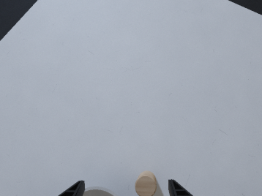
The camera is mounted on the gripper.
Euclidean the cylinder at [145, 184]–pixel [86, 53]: 0.198 m
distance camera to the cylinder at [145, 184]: 0.189 m
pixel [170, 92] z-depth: 0.252 m
